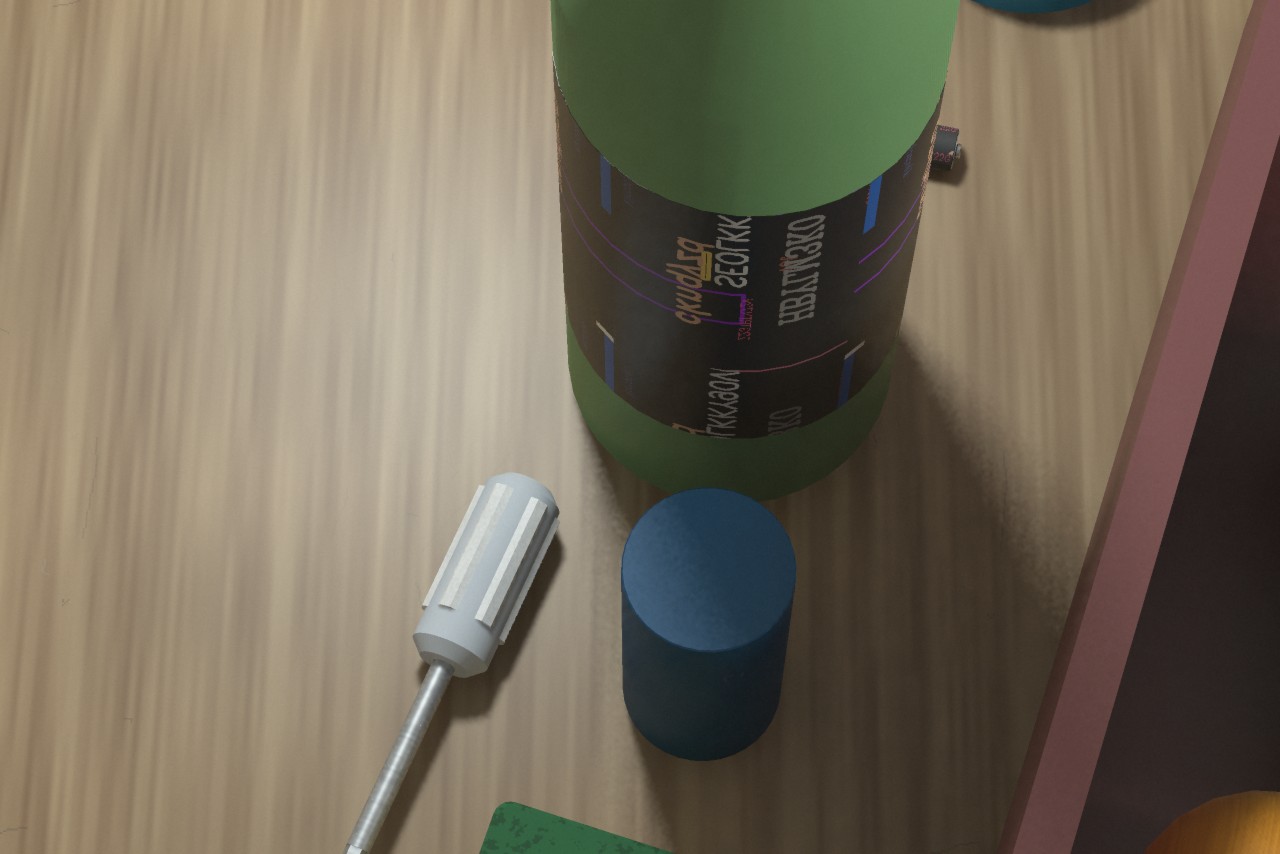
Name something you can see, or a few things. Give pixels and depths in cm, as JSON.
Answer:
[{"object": "screwdriver", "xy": [467, 615], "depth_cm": 71.2}]

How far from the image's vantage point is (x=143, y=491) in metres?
0.743

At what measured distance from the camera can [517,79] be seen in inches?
30.86

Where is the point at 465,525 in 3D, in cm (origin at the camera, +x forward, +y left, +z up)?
(72.6, 3.9, -2.2)

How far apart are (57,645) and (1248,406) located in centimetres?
27.8

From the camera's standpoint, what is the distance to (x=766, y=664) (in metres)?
0.671

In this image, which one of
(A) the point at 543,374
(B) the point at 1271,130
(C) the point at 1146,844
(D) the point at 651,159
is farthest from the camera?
(A) the point at 543,374

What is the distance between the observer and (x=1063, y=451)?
0.747 meters

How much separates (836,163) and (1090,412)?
181 mm

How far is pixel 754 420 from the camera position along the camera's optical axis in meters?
0.695

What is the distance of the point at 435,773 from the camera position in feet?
2.354

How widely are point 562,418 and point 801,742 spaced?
9.5cm

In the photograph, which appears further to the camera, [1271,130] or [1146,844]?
[1146,844]

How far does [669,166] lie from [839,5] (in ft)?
0.173

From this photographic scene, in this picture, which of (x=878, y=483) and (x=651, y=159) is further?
(x=878, y=483)

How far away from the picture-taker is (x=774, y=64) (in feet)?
1.839

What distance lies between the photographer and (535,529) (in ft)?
2.367

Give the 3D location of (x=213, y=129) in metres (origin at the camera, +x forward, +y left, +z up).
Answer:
(0.779, 0.103, 0.072)
